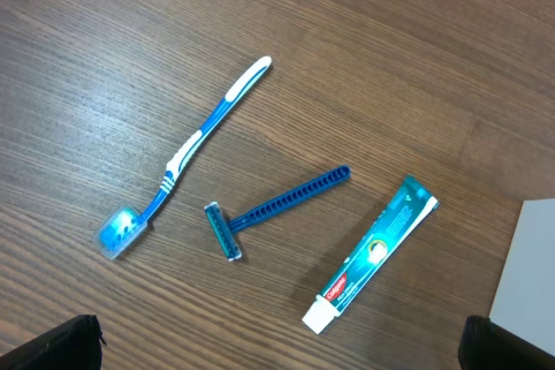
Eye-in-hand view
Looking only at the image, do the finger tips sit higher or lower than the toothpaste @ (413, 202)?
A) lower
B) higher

A

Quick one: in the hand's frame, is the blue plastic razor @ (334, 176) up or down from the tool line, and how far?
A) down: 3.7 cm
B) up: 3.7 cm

A

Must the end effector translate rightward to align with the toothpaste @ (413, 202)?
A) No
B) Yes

B

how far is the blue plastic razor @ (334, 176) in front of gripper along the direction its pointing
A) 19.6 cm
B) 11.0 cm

A

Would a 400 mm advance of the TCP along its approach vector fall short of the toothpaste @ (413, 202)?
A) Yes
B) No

B

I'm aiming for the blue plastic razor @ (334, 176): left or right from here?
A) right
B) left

A

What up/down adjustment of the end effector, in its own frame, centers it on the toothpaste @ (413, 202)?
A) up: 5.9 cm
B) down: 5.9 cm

B

